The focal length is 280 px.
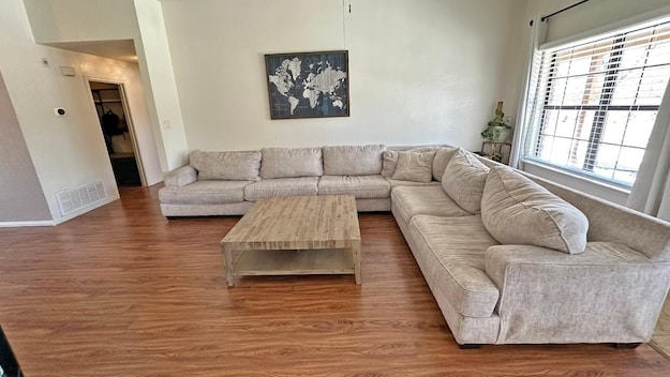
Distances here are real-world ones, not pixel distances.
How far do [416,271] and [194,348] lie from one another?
5.26ft

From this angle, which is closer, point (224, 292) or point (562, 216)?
point (562, 216)

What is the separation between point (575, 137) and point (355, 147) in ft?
7.92

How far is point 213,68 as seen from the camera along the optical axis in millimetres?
3928

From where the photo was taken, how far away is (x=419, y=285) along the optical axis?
2094 mm

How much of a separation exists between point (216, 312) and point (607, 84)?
150 inches

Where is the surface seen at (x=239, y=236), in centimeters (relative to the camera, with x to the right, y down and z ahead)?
(-71, 36, 213)

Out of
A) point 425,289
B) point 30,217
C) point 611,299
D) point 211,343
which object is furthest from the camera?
point 30,217

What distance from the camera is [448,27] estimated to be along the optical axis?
3694 mm

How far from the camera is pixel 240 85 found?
13.0 feet

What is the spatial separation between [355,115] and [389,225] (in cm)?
174

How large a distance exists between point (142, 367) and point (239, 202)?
2.08m

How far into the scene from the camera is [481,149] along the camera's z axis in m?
4.11

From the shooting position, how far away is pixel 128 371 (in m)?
1.50

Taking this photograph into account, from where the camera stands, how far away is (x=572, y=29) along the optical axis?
2907 mm

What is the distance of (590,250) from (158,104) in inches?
172

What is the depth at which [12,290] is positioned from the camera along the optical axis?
2.24 metres

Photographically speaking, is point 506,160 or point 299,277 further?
point 506,160

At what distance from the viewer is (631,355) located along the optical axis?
1.48 meters

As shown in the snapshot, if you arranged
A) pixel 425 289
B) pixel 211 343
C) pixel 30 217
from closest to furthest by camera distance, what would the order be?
1. pixel 211 343
2. pixel 425 289
3. pixel 30 217

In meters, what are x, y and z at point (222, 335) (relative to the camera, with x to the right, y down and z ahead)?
(-0.68, 0.88, 1.71)

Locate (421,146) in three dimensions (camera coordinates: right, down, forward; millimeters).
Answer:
(1236, -605, 4042)

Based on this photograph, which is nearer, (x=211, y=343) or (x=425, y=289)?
(x=211, y=343)
